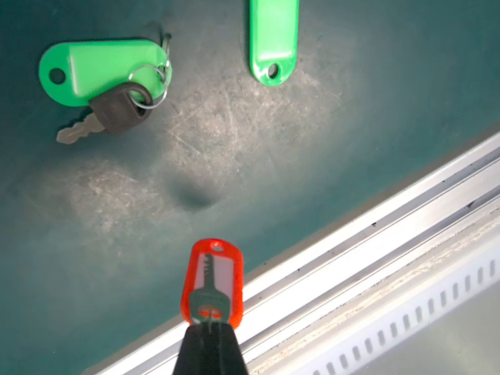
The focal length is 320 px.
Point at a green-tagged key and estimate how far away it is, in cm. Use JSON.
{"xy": [80, 69], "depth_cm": 12.0}
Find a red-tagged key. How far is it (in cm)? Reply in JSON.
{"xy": [211, 298], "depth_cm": 10.3}
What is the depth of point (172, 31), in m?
0.13
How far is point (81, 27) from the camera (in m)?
0.12
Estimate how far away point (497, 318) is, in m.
0.28
